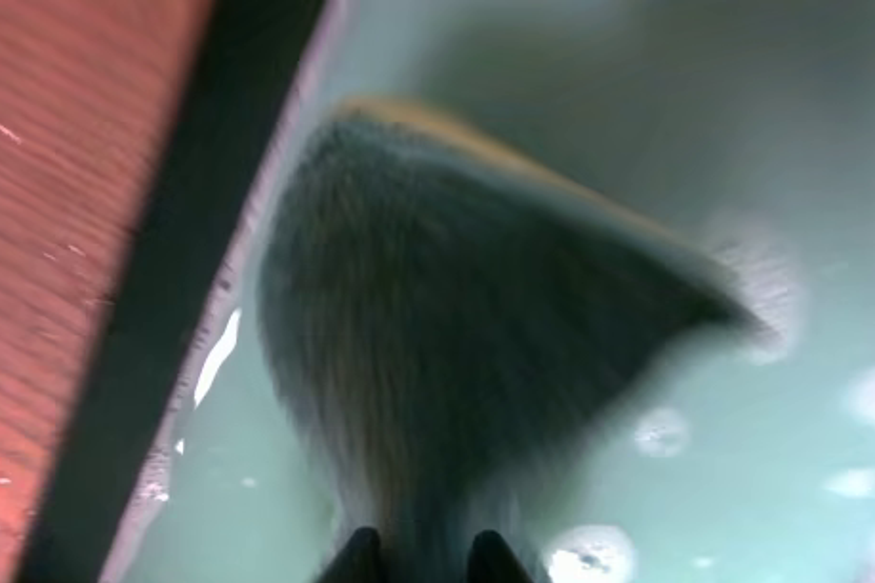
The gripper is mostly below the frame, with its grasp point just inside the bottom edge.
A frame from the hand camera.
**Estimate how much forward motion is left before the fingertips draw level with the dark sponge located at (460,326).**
0.039 meters or so.

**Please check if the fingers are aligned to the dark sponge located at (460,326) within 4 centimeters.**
Yep

